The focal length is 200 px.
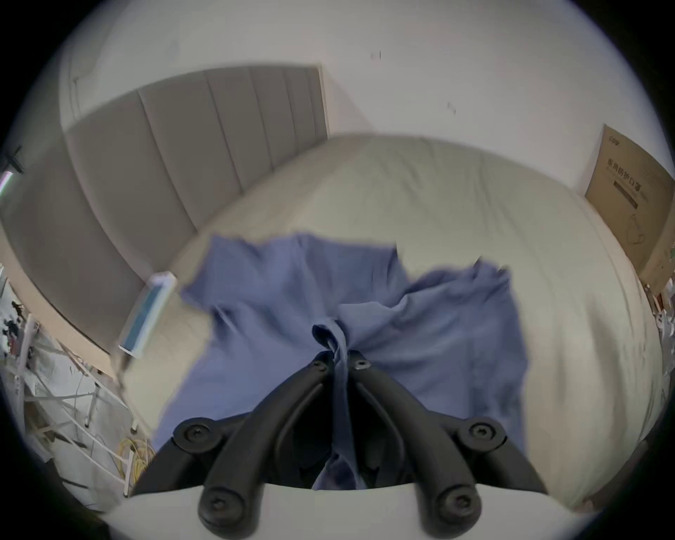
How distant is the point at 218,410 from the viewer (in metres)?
0.139

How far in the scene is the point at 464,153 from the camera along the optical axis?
0.586m

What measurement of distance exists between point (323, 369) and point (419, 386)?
0.353ft

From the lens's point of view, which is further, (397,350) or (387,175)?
(387,175)

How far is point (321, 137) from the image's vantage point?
766mm

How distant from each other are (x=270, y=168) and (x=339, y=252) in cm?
45.0

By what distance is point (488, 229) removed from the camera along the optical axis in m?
0.279

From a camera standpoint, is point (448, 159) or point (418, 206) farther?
point (448, 159)

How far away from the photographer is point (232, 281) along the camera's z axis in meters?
0.236

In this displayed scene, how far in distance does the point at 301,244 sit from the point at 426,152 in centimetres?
59.4

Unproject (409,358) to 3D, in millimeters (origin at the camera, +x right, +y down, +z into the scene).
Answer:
(63, 77, 158)

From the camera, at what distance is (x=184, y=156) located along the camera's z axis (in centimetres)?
27.7

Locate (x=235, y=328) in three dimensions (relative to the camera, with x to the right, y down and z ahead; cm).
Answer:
(-11.3, 6.3, 19.6)

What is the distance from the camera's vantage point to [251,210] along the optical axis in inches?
14.98

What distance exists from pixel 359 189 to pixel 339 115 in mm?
714

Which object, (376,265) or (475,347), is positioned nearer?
(475,347)

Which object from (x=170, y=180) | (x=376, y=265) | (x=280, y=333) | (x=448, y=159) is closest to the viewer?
(x=280, y=333)

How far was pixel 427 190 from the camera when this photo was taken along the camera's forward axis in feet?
1.217

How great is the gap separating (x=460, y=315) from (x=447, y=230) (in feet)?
0.521

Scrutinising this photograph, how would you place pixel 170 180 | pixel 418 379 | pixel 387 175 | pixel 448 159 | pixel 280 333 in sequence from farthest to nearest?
pixel 448 159 > pixel 387 175 > pixel 170 180 > pixel 280 333 > pixel 418 379

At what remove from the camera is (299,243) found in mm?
259

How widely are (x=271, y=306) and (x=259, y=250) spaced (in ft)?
0.301

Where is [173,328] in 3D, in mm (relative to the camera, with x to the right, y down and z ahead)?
(-227, 80, 209)
